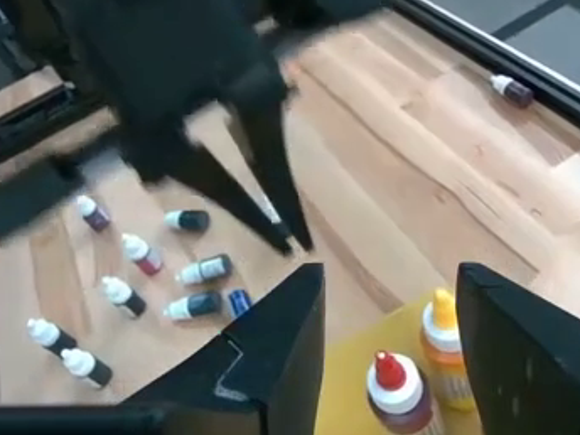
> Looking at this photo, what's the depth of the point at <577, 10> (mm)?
1848 mm
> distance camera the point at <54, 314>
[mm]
525 mm
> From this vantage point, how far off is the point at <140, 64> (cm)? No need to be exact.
21 cm
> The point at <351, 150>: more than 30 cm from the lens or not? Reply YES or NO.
YES
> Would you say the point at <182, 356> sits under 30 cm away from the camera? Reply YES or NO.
NO
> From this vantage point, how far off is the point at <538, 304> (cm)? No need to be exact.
8 cm
